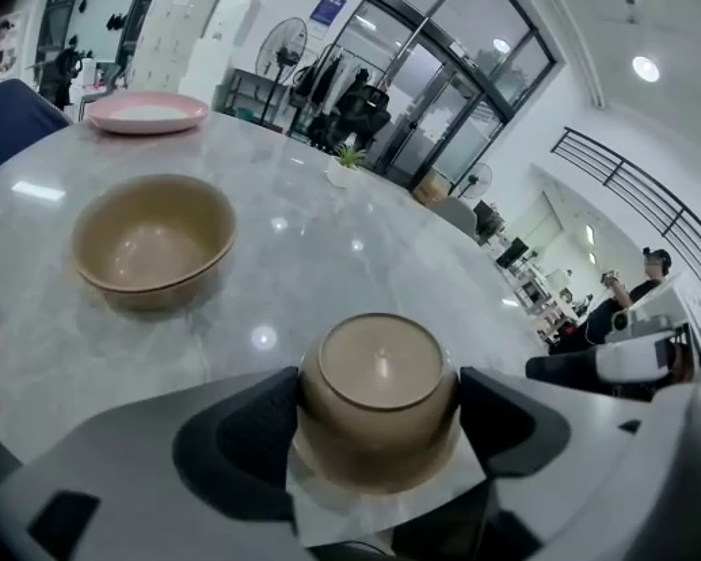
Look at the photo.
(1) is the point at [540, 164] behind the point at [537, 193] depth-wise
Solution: No.
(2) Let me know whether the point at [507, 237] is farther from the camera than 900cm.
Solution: No.
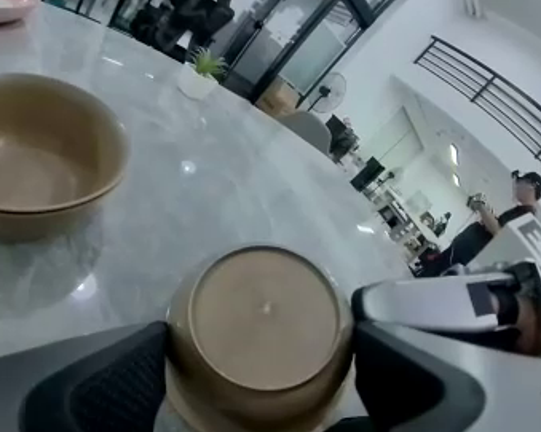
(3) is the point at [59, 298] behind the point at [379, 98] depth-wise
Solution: No.
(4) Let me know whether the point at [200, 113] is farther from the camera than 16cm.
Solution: Yes.
